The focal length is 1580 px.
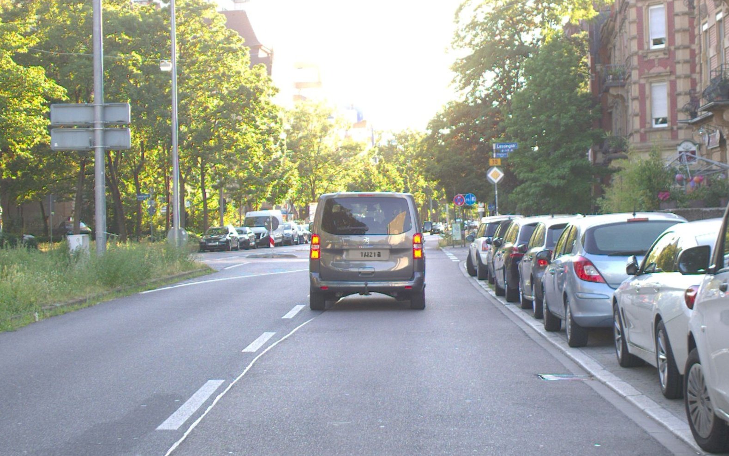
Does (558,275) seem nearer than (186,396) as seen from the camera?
No

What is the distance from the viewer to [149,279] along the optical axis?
3243cm

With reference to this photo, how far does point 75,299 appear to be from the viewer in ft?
83.5

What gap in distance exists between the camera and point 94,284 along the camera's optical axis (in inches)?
1111

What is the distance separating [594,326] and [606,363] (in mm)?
1574

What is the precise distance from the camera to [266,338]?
1926cm

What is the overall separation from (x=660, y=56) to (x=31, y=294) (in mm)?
53260

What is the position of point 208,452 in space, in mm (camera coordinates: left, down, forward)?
(1006, 1433, 10189)

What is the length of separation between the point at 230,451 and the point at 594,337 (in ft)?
26.8

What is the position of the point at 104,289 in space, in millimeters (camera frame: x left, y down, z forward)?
(4655, 1085, 28315)

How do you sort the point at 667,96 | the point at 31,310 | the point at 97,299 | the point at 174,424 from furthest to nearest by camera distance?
the point at 667,96 → the point at 97,299 → the point at 31,310 → the point at 174,424

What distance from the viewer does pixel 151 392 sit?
44.1 ft

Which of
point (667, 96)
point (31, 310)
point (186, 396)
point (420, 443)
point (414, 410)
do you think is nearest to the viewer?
point (420, 443)

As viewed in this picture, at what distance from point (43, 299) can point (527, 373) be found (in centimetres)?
1008

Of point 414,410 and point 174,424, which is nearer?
point 174,424

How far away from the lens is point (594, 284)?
57.3 feet

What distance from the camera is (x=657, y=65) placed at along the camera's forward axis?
72626 mm

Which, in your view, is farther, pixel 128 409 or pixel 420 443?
pixel 128 409

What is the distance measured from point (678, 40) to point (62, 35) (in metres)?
30.7

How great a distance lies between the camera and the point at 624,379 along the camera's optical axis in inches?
575

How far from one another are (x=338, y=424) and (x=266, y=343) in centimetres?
710

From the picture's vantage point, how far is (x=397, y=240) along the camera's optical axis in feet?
79.8

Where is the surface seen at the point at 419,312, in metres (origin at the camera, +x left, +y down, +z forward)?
(-0.85, 1.30, 24.36)
